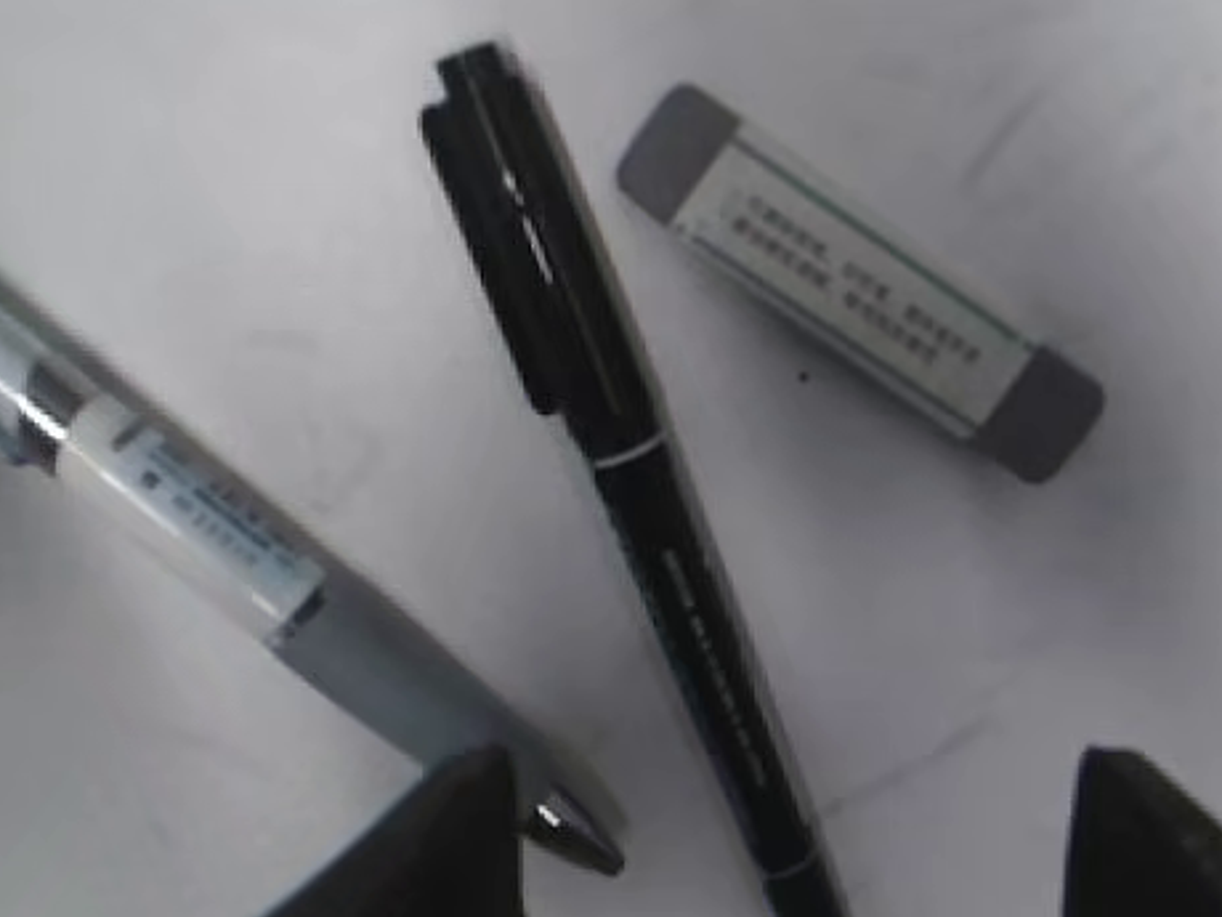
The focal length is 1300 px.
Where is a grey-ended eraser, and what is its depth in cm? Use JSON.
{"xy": [856, 285], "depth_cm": 15.7}
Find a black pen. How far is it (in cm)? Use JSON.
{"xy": [641, 503], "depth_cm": 16.2}
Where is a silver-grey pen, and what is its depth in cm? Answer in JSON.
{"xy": [232, 570], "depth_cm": 16.4}
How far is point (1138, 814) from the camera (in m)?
0.102
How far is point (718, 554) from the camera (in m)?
0.173
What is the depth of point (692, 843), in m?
0.185
